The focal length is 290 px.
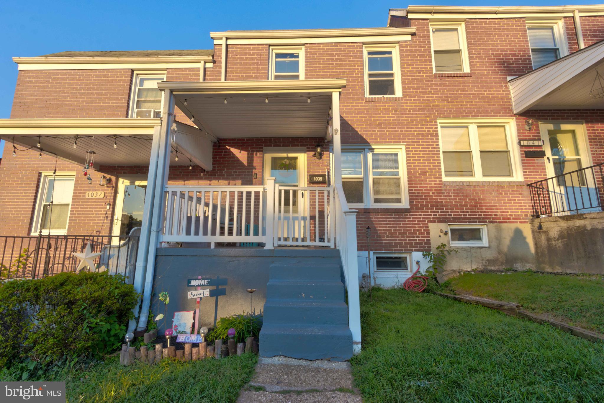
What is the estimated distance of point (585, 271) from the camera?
4863mm

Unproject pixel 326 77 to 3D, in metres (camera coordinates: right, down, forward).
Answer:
(0.59, -2.99, 6.97)

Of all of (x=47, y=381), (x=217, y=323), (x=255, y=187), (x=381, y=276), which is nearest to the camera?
(x=47, y=381)

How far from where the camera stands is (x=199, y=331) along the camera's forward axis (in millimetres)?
3436

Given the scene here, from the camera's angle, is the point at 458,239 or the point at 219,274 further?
the point at 458,239

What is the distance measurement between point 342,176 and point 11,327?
18.5 ft

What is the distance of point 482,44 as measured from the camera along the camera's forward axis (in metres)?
6.86

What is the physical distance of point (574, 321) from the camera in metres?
3.07

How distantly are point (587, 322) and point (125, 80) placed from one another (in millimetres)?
9401

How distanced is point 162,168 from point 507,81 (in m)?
7.60

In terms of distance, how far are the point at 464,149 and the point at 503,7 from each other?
3.62 meters

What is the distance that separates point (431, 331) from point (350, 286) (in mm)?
1025

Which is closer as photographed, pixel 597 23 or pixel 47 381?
pixel 47 381

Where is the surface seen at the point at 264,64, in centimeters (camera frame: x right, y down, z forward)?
(-90, -332, 696)

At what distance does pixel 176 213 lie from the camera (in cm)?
433

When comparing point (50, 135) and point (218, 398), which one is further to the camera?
point (50, 135)

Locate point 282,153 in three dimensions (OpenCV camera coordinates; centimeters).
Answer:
(-45, -111, 667)

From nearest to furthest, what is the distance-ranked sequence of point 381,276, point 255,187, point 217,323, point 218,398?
1. point 218,398
2. point 217,323
3. point 255,187
4. point 381,276

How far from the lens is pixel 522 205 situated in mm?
6160

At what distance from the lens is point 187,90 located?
4.39m

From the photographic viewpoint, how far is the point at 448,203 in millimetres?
6242

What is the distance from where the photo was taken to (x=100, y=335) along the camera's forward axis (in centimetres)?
328

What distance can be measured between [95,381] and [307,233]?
275 centimetres
